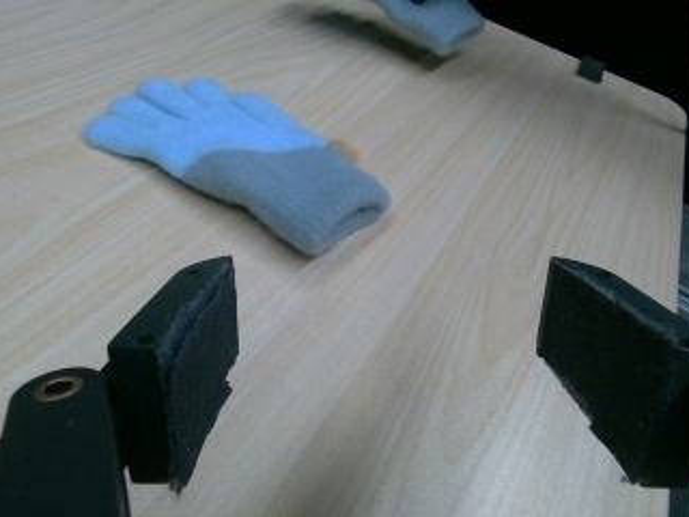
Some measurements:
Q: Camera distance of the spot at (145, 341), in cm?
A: About 6.8 cm.
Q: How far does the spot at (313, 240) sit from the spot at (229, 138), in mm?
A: About 71 mm.
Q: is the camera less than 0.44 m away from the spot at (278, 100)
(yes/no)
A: Yes.
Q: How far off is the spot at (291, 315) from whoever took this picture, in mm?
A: About 167 mm.
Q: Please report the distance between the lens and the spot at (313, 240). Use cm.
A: About 17.4 cm.
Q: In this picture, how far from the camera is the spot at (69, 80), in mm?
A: About 234 mm.
